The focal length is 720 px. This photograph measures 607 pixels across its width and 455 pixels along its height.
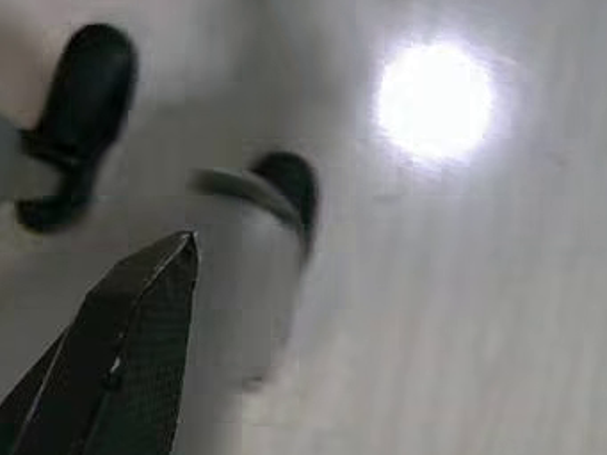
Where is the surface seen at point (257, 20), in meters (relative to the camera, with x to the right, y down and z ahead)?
(-0.038, -0.174, 0.594)

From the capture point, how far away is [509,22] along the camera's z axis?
0.566 meters

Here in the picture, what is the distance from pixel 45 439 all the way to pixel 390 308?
0.578 m

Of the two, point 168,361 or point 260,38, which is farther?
point 260,38

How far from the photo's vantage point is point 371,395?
0.668 metres

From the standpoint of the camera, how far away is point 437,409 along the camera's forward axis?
654mm

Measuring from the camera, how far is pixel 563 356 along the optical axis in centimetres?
63.2

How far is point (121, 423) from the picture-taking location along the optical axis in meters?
0.083

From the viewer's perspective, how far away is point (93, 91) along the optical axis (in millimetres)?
590

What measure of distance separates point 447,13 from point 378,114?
102 millimetres

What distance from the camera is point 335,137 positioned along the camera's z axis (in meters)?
0.617

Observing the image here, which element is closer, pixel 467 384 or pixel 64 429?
pixel 64 429

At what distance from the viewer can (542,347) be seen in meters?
0.637

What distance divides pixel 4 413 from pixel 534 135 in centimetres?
56.5

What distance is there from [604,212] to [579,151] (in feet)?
0.183

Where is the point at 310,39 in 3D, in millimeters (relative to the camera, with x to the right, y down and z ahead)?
(6, -157, 592)

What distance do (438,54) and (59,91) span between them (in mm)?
310

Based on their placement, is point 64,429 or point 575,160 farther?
point 575,160

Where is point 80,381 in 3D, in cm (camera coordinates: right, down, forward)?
(-2.3, 1.6, 8.0)

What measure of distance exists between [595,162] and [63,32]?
0.465m

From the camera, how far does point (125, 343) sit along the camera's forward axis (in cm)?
8.4
